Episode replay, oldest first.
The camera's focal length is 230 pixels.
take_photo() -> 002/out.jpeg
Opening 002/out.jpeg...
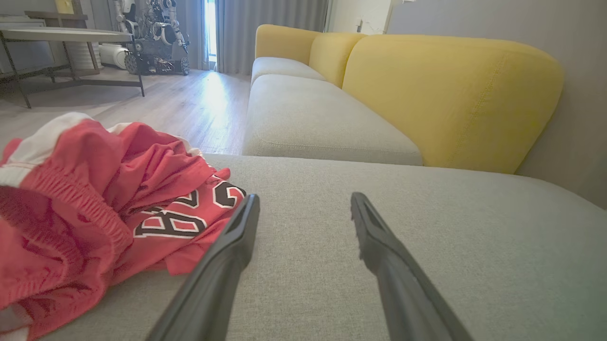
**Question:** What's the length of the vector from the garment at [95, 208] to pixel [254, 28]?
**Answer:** 147.7 in

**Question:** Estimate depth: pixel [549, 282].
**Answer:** 10.6 in

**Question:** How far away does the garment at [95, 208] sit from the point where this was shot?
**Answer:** 6.1 in

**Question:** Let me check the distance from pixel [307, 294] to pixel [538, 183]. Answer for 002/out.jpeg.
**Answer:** 26.9 in

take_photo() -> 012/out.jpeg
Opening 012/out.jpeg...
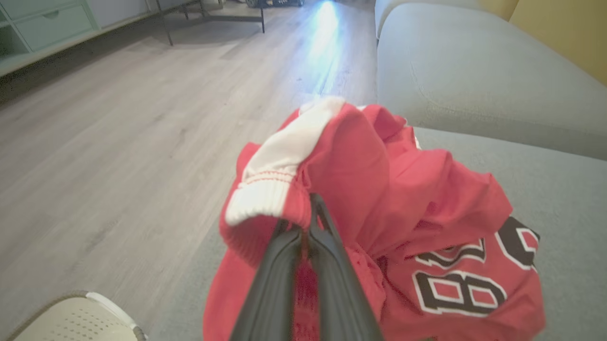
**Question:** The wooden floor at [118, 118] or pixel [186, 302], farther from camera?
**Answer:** The wooden floor at [118, 118]

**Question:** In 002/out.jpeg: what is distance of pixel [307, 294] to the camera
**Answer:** 8.7 in

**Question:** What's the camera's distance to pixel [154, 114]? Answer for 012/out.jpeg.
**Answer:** 40.6 in

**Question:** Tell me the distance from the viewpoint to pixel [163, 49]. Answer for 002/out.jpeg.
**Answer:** 107.2 in

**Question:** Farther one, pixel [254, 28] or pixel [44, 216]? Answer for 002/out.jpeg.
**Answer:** Pixel [254, 28]

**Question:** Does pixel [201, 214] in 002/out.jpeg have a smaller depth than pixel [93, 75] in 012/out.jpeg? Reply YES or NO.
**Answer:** YES

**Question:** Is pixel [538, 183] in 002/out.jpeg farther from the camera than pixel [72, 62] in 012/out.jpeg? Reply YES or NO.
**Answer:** NO

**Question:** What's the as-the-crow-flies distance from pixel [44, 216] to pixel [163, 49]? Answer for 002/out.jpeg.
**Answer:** 132.6 in

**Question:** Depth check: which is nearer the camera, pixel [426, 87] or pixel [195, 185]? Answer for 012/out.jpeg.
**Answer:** Pixel [426, 87]

